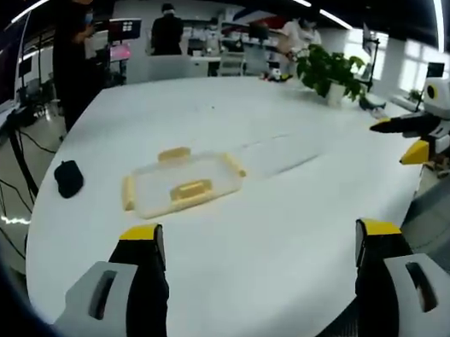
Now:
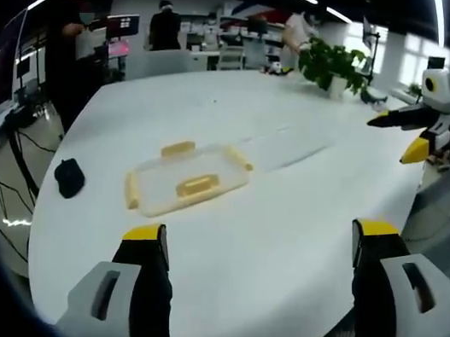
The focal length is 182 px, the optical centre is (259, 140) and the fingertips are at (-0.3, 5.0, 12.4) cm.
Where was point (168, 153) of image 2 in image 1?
[165, 157]
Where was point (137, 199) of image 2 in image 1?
[133, 201]
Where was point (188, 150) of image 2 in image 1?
[184, 156]
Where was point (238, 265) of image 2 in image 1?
[230, 268]
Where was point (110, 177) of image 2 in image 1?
[108, 179]
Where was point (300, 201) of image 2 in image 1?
[295, 207]
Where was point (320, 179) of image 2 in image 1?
[316, 185]
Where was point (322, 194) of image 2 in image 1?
[318, 200]
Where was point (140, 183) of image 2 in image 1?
[137, 185]
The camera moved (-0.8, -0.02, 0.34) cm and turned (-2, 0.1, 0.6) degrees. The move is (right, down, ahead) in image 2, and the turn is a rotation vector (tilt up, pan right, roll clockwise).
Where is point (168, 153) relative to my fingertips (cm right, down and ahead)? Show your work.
Same point in image 1: (165, 157)
Lens distortion: too large to triangulate
Depth ≈ 27.1 cm
Right of the camera ≈ -15.0 cm
Down from the camera ≈ 2.0 cm
From the fingertips = (right, down, depth) - fingertips = (-15.0, 2.0, 27.1) - (-0.3, 5.0, 12.4) = (-14.7, -3.0, 14.7) cm
Is that point where the fingertips would close? no
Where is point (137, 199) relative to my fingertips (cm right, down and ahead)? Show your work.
Same point in image 1: (133, 201)
Lens distortion: too large to triangulate
Depth ≈ 19.3 cm
Right of the camera ≈ -16.4 cm
Down from the camera ≈ 7.8 cm
From the fingertips = (right, down, depth) - fingertips = (-16.4, 7.8, 19.3) - (-0.3, 5.0, 12.4) = (-16.1, 2.8, 6.9) cm
Is that point where the fingertips would close? no
